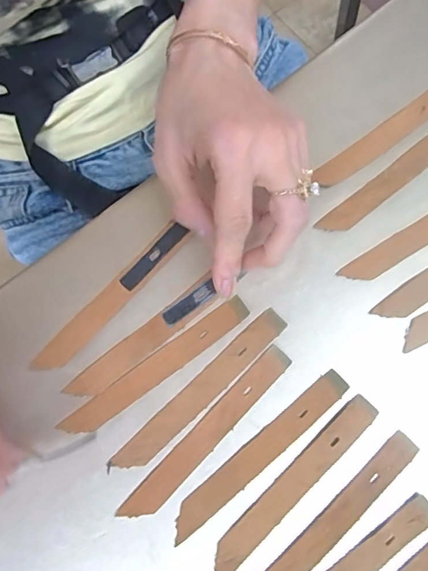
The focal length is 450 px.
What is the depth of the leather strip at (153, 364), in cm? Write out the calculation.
Opposite edges: (66, 431), (243, 303)
Real span ≈ 13.0 cm
Span in pixels = √((243 - 66)² + (431 - 303)²) = 218 px
Depth = focal length × real span / span in pixels = 450 × 13.0 / 218 = 26.8 cm
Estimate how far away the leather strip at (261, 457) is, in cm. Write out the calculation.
Opposite edges: (176, 528), (342, 378)
Real span ≈ 12.7 cm
Span in pixels = √((342 - 176)² + (528 - 378)²) = 224 px
Depth = focal length × real span / span in pixels = 450 × 12.7 / 224 = 25.5 cm
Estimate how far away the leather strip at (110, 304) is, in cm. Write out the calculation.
Opposite edges: (38, 369), (182, 226)
Real span ≈ 12.4 cm
Span in pixels = √((182 - 38)² + (369 - 226)²) = 203 px
Depth = focal length × real span / span in pixels = 450 × 12.4 / 203 = 27.5 cm
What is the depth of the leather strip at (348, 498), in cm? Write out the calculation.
Opposite edges: (410, 440), (286, 570)
Real span ≈ 9.9 cm
Span in pixels = √((410 - 286)² + (570 - 440)²) = 180 px
Depth = focal length × real span / span in pixels = 450 × 9.9 / 180 = 24.8 cm
